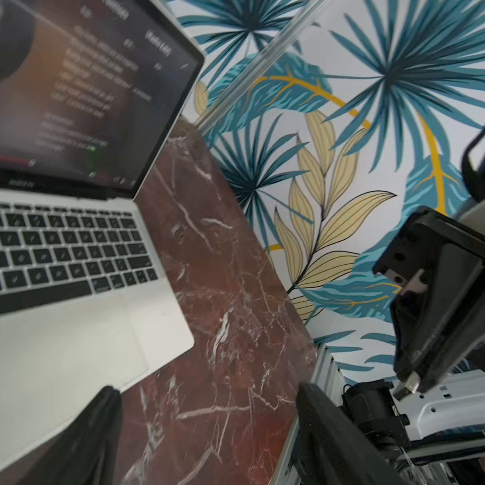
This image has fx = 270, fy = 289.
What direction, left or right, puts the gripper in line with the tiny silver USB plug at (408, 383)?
right
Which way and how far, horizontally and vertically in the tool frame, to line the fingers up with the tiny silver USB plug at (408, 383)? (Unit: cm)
right by 10.4 cm; down by 3.8 cm
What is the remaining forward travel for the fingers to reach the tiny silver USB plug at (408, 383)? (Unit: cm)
approx. 3.3 cm
